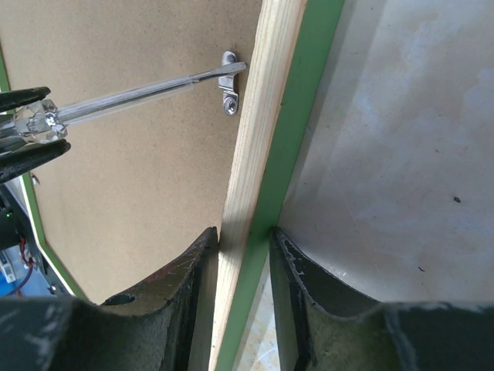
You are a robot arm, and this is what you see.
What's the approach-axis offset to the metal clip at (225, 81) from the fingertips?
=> approx. 1.2 inches
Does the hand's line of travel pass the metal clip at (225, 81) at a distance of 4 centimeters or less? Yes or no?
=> no
